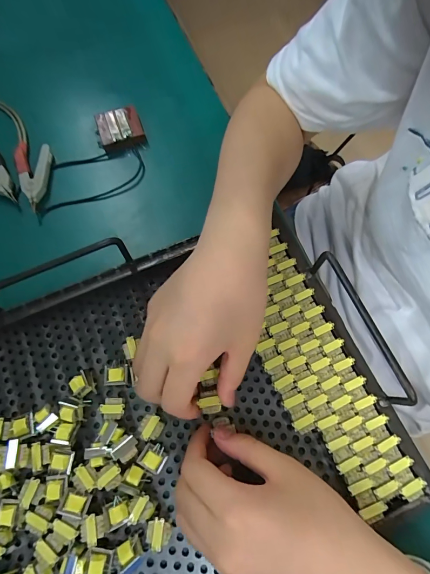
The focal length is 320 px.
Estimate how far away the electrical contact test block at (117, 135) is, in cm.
37.5
